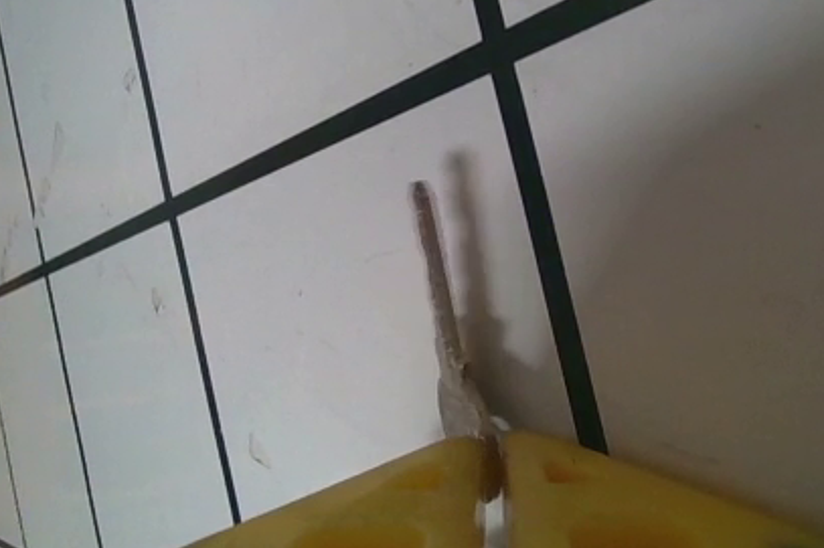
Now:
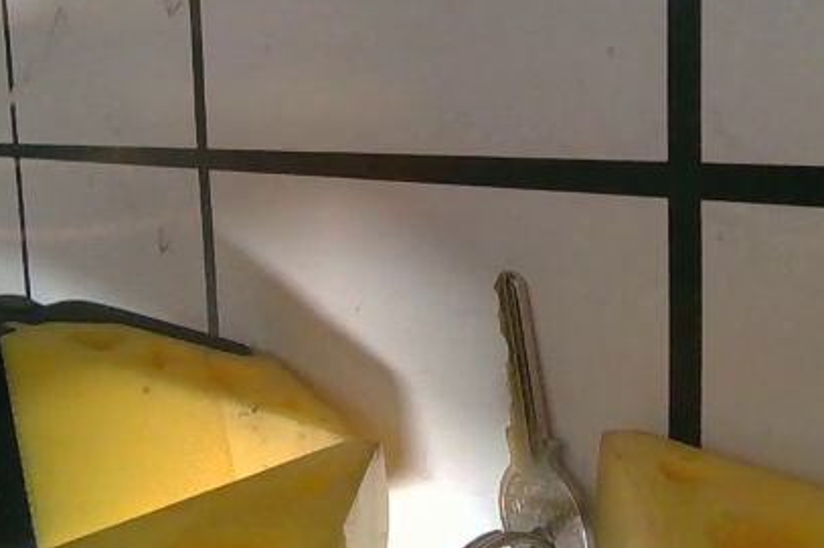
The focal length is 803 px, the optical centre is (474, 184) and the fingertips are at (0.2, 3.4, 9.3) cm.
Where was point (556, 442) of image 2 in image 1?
[465, 359]
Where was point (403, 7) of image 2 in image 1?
out of view
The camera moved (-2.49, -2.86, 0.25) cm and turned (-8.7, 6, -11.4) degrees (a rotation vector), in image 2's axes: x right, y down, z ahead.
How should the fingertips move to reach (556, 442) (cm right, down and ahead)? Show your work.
In image 1: (465, 359)
Lens distortion: small
Without the rotation = (465, 359) rotated by (8.7, -6, 11.4) degrees = (360, 223)
Parallax in y = 223 - 442 = -219 px
Pixels from centre = 223 - 184 = 39 px
Depth = (focal length * move down - pixels from centre * move ahead) / parallax = (803 * (-2.86) - 39 * 0.25) / (-219) = (-2296.58 - 9.75) / (-219) = -2306.33 / (-219) = 10.5 cm
Right of the camera = (x - centre x) * depth / focal length = (556 - 474) * 10.5 / 803 = 1.1 cm
Down from the camera = (y - centre y) * depth / focal length = (442 - 184) * 10.5 / 803 = 3.4 cm
Offset = (right, down, depth) - fingertips = (1.1, 3.4, 10.5) - (0.2, 3.4, 9.3) = (0.9, 0.0, 1.2) cm
Is that point where the fingertips would close? maybe
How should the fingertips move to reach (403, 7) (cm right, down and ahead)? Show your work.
In image 1: out of view, so can't triangulate
Depth: about 11.2 cm
Right of the camera = (x - centre x) * depth / focal length = (403 - 474) * 11.2 / 803 = -1.0 cm
Down from the camera = (y - centre y) * depth / focal length = (7 - 184) * 11.2 / 803 = -2.5 cm
Offset = (right, down, depth) - fingertips = (-1.0, -2.5, 11.2) - (0.2, 3.4, 9.3) = (-1.2, -5.9, 1.9) cm
Is that point where the fingertips would close? no
